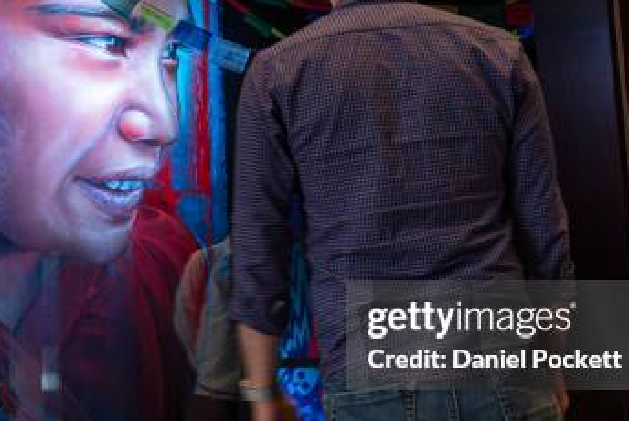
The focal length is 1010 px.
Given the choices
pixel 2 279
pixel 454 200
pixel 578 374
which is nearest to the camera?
pixel 454 200

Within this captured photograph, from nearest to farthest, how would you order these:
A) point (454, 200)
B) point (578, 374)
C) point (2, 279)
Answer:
1. point (454, 200)
2. point (2, 279)
3. point (578, 374)

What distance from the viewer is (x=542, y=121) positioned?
135 centimetres

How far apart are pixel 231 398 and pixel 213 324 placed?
19cm

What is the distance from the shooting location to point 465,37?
52.2 inches

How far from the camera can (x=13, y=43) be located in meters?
2.35

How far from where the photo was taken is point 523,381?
122 cm

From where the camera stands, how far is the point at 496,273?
4.13 feet

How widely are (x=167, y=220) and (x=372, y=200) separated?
1.35m

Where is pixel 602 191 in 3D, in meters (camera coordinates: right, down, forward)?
(0.84, -0.06, 3.01)

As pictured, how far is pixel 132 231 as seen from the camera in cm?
249

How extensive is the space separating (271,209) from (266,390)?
9.2 inches

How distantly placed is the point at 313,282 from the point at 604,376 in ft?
6.26

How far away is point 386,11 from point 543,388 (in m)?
0.52

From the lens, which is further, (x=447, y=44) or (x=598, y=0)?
(x=598, y=0)

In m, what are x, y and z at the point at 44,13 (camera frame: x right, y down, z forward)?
(-0.66, -0.48, 2.41)

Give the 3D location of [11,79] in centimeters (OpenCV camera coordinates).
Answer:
(-71, -31, 234)

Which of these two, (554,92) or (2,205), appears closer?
(2,205)

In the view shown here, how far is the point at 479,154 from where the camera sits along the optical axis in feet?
4.23

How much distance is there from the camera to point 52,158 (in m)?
2.39

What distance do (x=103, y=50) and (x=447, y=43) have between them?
1.38 meters

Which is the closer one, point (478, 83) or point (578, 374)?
point (478, 83)

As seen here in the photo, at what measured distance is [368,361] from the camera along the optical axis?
122cm
